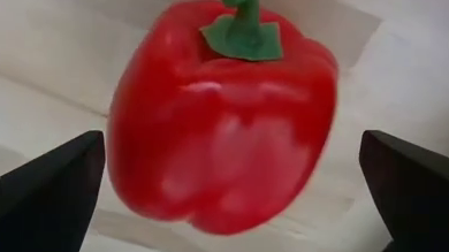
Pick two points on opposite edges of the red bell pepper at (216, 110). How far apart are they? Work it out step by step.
Actual size: about 6.7 cm
Edge pixels: (128, 66), (317, 161)
Apparent size = sqrt((317 - 128)^2 + (161 - 66)^2) = 212 px
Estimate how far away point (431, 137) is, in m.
0.189
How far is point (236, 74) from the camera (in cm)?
10.5
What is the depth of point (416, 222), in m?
0.084
